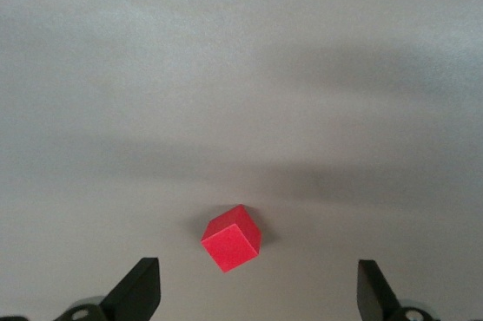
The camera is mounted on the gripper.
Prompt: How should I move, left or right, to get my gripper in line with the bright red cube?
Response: left

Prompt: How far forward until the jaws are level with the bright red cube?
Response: 9.6 cm

